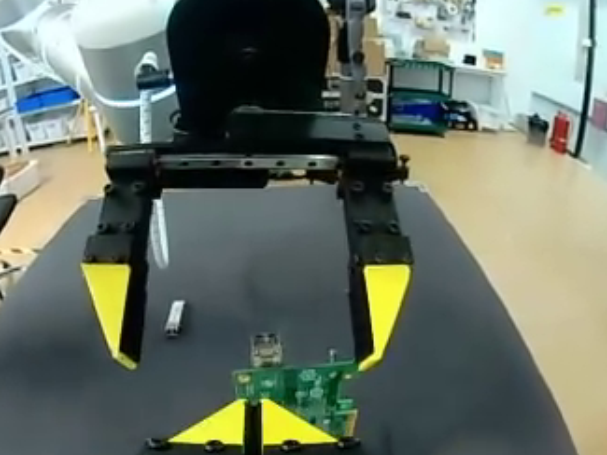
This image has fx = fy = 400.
Operator: what depth is the card located at 297,388 at
(in inches) A rough figure will do.
Robot: ~8 inches
Operator: Of the point at 546,329 and the point at 464,394, which lies nearer to the camera?
Robot: the point at 464,394
Operator: Range to the optical module located at 174,317? (in inches) A rough figure will do.
Robot: ~16 inches
Operator: The optical module located at 174,317 and the point at 464,41: distance? (in inches) A rough figure will do.
Robot: ~172 inches
Operator: From where the camera stands, is the point at 312,392 or the point at 159,330 closer?
Robot: the point at 312,392
